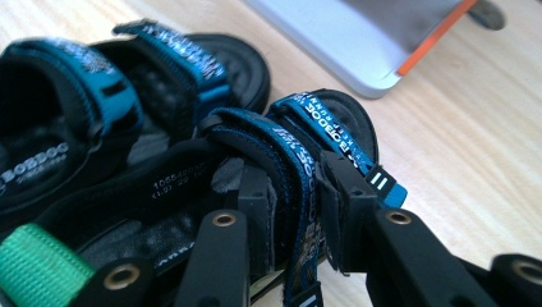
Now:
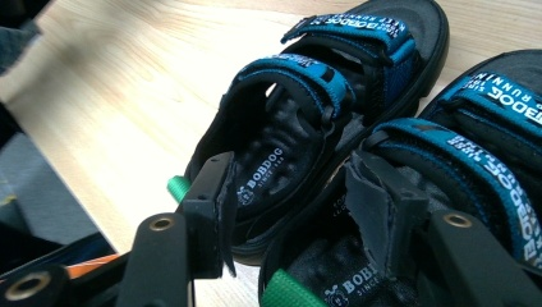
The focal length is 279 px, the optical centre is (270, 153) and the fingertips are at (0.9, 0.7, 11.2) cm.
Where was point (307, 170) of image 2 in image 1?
[59, 180]
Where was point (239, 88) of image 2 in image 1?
[6, 61]
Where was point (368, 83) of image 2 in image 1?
[178, 109]
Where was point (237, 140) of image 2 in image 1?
[8, 119]
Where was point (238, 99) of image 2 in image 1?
[5, 72]
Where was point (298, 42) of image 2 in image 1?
[126, 41]
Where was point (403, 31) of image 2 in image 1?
[219, 75]
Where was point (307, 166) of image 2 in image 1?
[60, 176]
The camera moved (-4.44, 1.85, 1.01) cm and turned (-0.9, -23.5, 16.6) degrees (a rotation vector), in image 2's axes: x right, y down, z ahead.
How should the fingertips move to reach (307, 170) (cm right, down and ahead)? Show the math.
In image 1: (59, 180)
Lens distortion: small
Corrected for the turn = (59, 180) rotated by (0.9, 23.5, -16.6) degrees = (214, 205)
Parallax in x = 214 - 307 = -93 px
Pixels from centre = 214 - 270 = -56 px
Depth = (focal length * move right - pixels from centre * move ahead) / parallax = (279 * (-4.44) - (-56) * 1.01) / (-93) = (-1238.76 - (-56.56)) / (-93) = -1182.2 / (-93) = 12.7 cm
Right of the camera = (x - centre x) * depth / focal length = (307 - 270) * 12.7 / 279 = 1.7 cm
Down from the camera = (y - centre y) * depth / focal length = (170 - 153) * 12.7 / 279 = 0.8 cm
From the fingertips = (right, down, depth) - fingertips = (1.7, 0.8, 12.7) - (0.9, 0.7, 11.2) = (0.8, 0.1, 1.5) cm
Would the fingertips close on that exact spot? maybe
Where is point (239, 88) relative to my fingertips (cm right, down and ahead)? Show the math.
In image 1: (6, 61)
Lens distortion: small
Corrected for the turn = (6, 61) rotated by (0.9, 23.5, -16.6) degrees = (157, 125)
Parallax in x = 157 - 239 = -82 px
Pixels from centre = 157 - 270 = -113 px
Depth = (focal length * move right - pixels from centre * move ahead) / parallax = (279 * (-4.44) - (-113) * 1.01) / (-82) = (-1238.76 - (-114.13)) / (-82) = -1124.63 / (-82) = 13.7 cm
Right of the camera = (x - centre x) * depth / focal length = (239 - 270) * 13.7 / 279 = -1.5 cm
Down from the camera = (y - centre y) * depth / focal length = (88 - 153) * 13.7 / 279 = -3.2 cm
From the fingertips = (right, down, depth) - fingertips = (-1.5, -3.2, 13.7) - (0.9, 0.7, 11.2) = (-2.4, -3.9, 2.5) cm
Would the fingertips close on that exact spot? no
